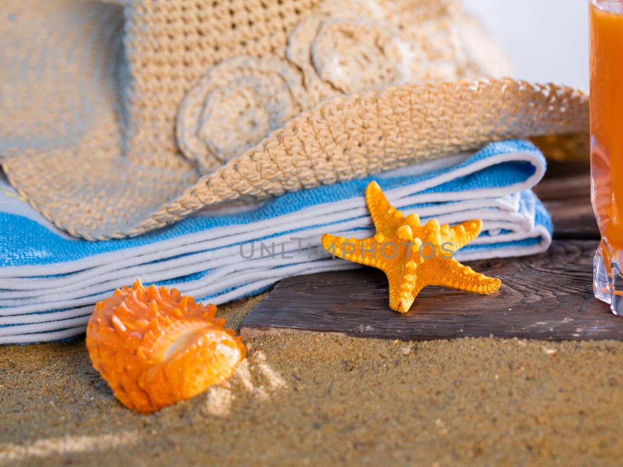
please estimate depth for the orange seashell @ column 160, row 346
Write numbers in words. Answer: three hundred eighty-two millimetres
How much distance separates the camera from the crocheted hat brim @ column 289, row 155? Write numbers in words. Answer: four hundred forty-one millimetres
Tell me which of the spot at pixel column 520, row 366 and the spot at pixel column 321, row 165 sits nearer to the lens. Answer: the spot at pixel column 520, row 366
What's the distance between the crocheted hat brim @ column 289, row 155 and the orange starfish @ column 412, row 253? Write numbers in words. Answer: sixty-eight millimetres
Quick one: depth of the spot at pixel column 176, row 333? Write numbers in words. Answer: three hundred ninety millimetres
